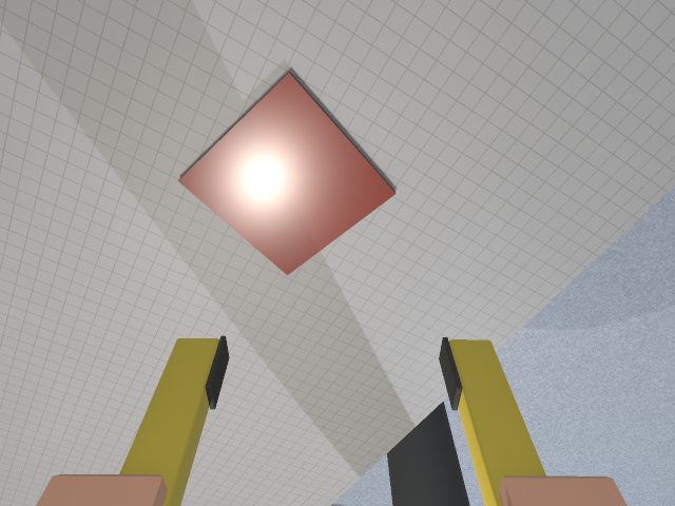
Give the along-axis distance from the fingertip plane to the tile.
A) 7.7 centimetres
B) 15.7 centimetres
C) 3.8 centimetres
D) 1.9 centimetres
B)
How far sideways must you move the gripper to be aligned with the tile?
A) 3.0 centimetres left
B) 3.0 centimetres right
A)
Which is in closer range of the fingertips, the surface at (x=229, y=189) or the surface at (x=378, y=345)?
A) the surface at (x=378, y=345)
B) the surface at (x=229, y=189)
B)
